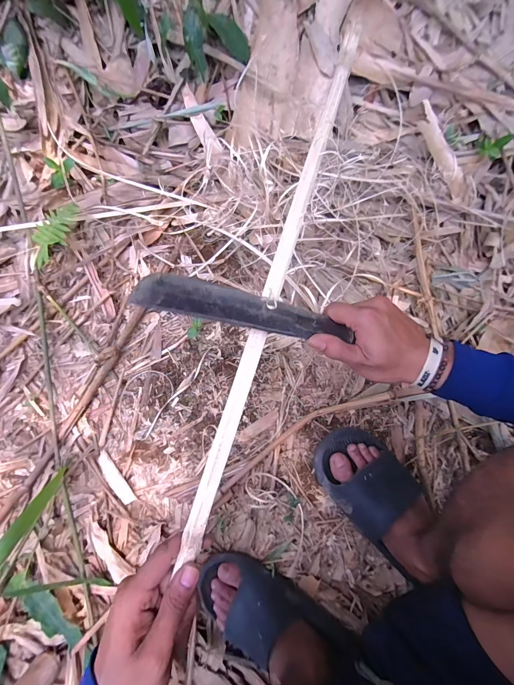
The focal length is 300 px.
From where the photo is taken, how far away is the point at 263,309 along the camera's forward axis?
0.283 metres

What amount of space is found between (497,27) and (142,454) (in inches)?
45.88

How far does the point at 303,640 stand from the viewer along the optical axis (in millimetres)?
411

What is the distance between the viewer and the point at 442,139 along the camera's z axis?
61.6cm

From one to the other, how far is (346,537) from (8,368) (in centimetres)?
62.3

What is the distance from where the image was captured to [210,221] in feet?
1.692

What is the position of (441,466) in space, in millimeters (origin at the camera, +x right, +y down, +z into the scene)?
(316, 212, 521)

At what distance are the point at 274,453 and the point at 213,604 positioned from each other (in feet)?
0.791

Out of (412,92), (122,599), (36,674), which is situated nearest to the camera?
(122,599)

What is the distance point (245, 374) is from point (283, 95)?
0.634 metres

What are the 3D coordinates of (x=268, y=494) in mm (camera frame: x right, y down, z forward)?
(18, 237, 473)

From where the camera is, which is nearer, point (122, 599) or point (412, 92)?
point (122, 599)

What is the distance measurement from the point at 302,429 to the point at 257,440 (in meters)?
0.077

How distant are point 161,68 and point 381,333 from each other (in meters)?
0.773

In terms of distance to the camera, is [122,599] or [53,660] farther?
[53,660]

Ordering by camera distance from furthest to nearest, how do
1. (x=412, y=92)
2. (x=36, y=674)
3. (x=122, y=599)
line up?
(x=412, y=92), (x=36, y=674), (x=122, y=599)

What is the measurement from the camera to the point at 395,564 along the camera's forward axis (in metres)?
0.451

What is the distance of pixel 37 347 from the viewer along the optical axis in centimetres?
52.3

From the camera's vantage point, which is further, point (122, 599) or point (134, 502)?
point (134, 502)

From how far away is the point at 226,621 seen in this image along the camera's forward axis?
1.495 feet

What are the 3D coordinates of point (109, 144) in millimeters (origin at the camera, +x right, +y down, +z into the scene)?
(-308, -411, 633)

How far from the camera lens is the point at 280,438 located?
0.502 meters

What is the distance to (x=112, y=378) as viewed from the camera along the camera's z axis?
0.510 metres
